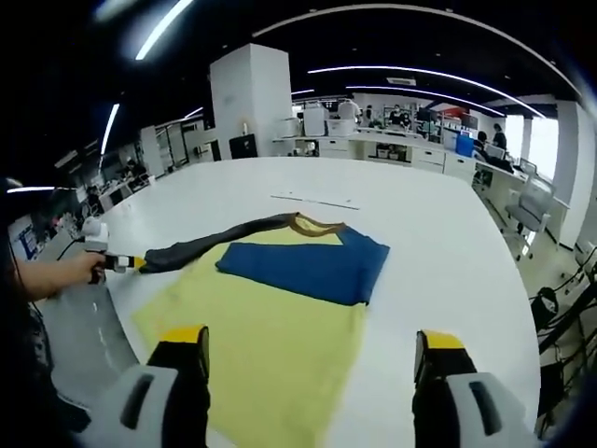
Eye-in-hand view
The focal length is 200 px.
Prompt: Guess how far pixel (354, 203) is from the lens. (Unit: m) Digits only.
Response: 0.553

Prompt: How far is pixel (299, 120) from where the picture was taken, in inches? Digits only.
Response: 91.3

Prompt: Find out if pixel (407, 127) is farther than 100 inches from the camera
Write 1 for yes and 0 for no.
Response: 1

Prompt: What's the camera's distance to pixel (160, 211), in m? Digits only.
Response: 0.661

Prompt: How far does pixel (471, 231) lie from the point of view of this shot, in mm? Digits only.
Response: 398

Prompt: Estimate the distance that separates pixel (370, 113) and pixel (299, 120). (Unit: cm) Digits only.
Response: 384.3

